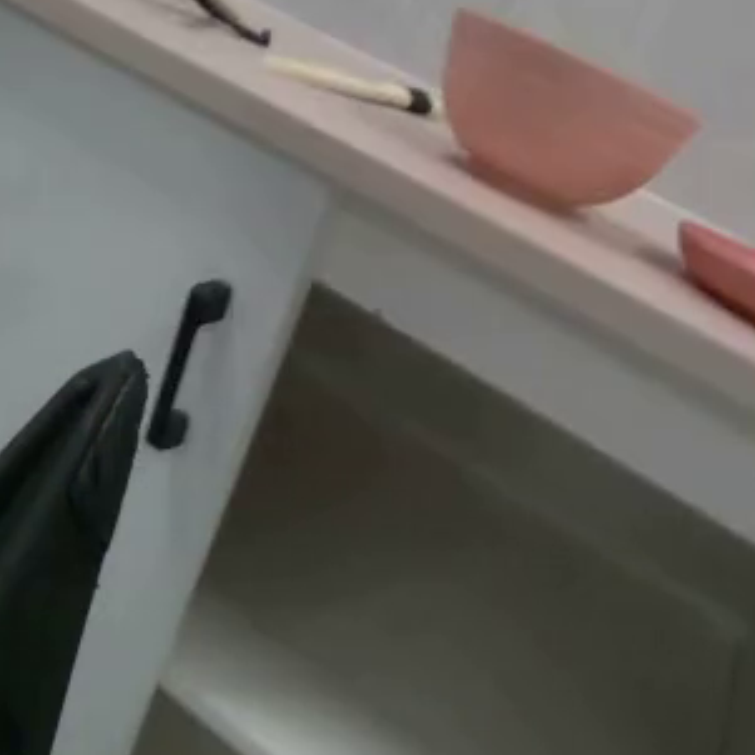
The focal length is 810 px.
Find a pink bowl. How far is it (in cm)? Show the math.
Position in the image: (565, 131)
Endpoints: (444, 76), (653, 174)
Span in pixels = sqrt((653 - 444)^2 + (174 - 76)^2) = 231 px
Actual span: about 12.0 cm
Distance = focal length * actual span / span in pixels = 810 * 12.0 / 231 = 42.1 cm
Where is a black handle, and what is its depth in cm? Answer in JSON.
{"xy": [206, 302], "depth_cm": 41.3}
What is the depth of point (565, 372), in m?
0.35
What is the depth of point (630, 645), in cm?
69.7
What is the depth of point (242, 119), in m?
0.39
